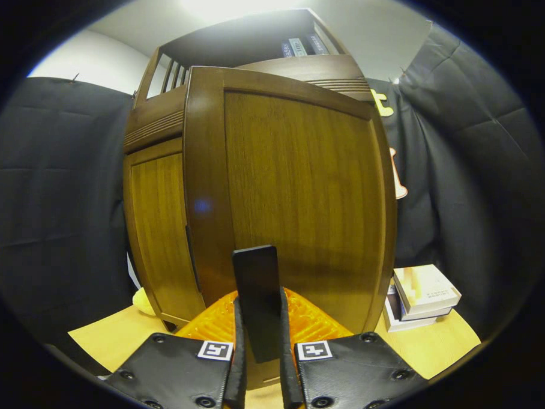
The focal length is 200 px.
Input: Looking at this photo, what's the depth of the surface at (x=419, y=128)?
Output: Its depth is about 32.1in.
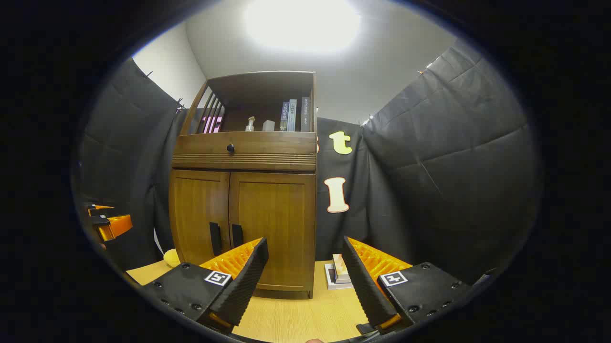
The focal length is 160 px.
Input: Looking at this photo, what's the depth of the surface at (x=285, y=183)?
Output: Its depth is about 18.1in.
